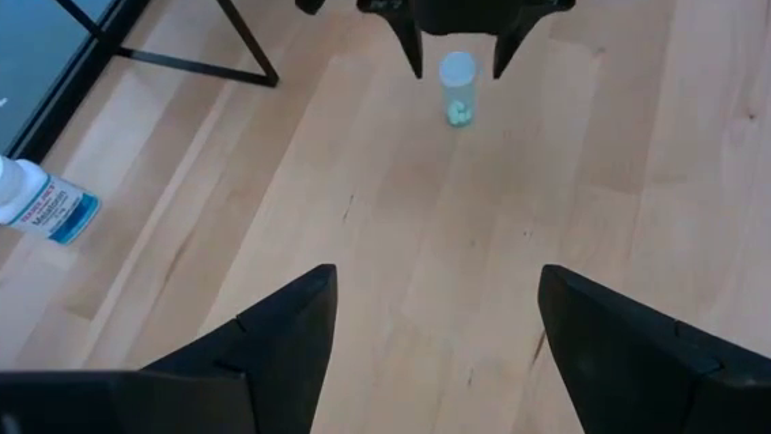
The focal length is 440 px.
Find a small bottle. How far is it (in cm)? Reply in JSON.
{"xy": [34, 203], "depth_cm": 34.0}
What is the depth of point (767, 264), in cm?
28.8
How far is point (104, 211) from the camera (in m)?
0.391
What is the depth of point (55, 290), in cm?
36.9
